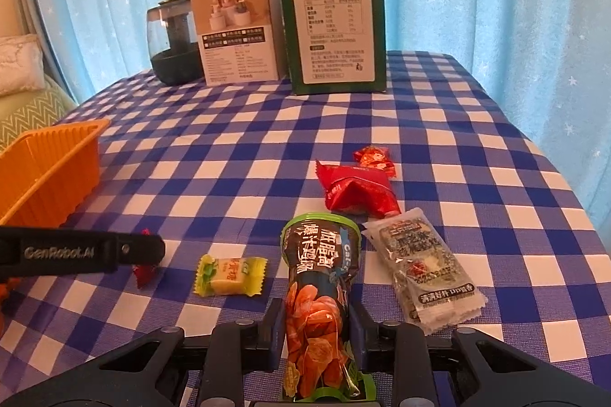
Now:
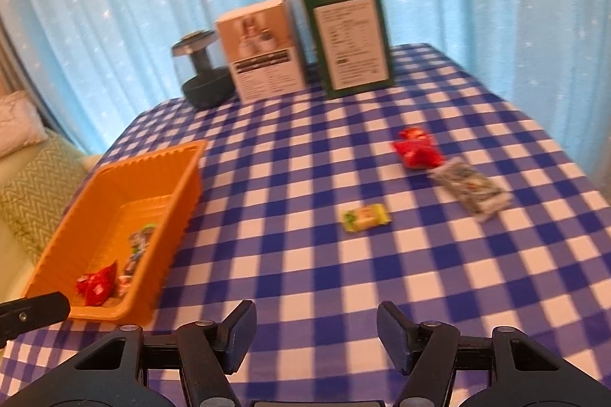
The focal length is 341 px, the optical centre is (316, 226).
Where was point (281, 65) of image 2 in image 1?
[254, 46]
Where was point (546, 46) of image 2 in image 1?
[592, 88]
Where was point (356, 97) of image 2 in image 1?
[327, 98]
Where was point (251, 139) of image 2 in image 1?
[181, 128]
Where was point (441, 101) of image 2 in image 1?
[435, 121]
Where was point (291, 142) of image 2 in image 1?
[218, 140]
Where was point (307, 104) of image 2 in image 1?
[266, 96]
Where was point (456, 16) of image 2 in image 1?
[492, 31]
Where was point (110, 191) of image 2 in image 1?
[27, 160]
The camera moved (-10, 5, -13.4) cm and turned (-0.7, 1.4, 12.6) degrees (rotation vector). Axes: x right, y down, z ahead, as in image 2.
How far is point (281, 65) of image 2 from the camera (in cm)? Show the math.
Same point in image 1: (254, 46)
Lens distortion: too large to triangulate
Depth by eye ≈ 59.5 cm
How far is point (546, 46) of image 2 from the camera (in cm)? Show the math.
Same point in image 1: (592, 88)
Lens distortion: too large to triangulate
Depth by eye ≈ 63.1 cm
